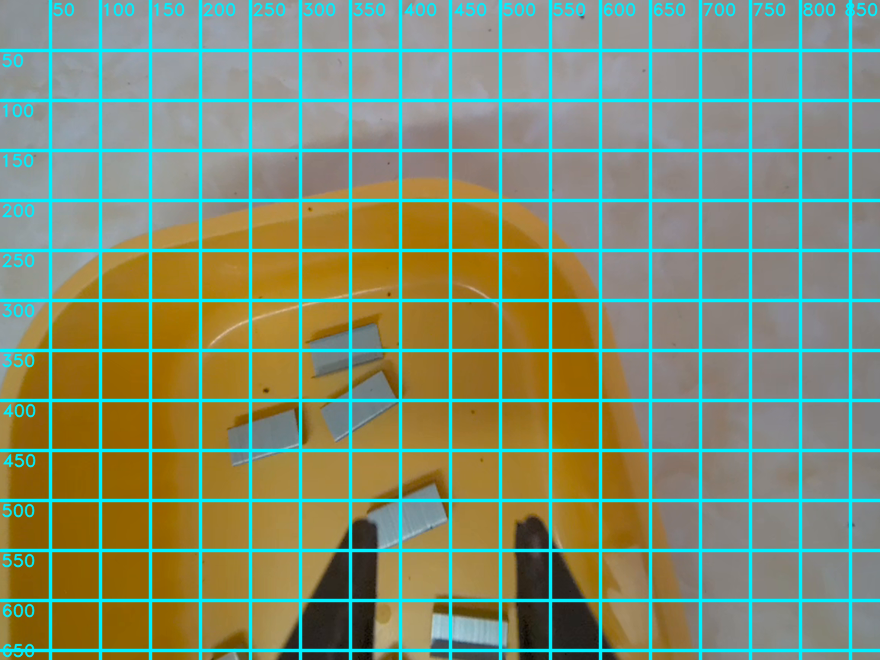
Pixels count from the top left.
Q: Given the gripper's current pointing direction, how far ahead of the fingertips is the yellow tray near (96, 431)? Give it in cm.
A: approximately 5.8 centimetres
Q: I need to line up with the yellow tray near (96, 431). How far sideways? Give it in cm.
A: left 10.6 centimetres
